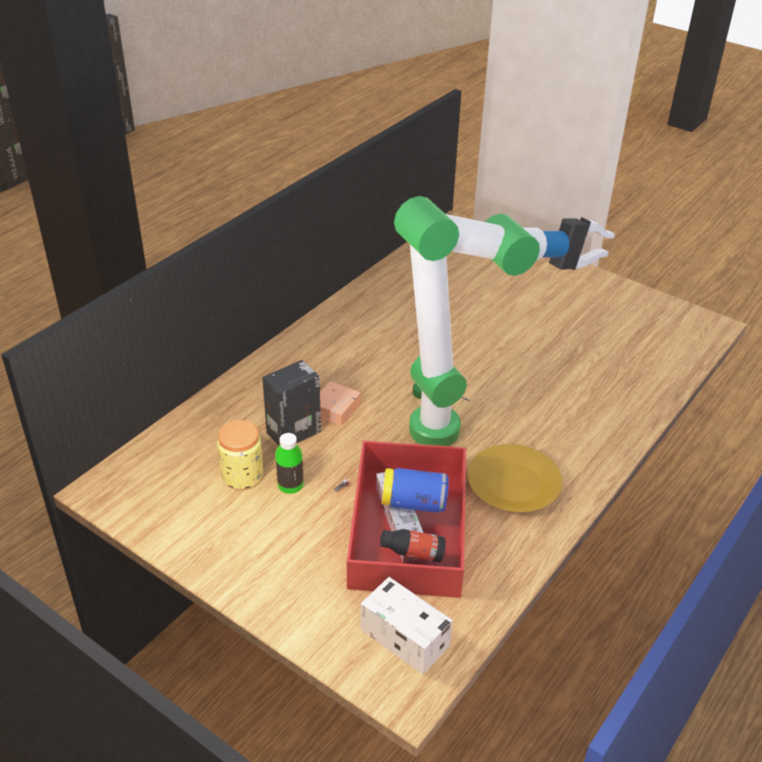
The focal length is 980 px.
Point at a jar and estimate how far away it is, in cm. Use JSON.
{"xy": [240, 454], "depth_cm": 183.8}
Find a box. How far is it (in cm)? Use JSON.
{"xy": [405, 625], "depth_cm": 158.1}
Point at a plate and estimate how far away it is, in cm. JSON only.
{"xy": [514, 478], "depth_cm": 193.3}
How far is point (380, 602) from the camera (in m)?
1.61
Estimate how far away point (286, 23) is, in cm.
461.3
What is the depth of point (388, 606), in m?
1.61
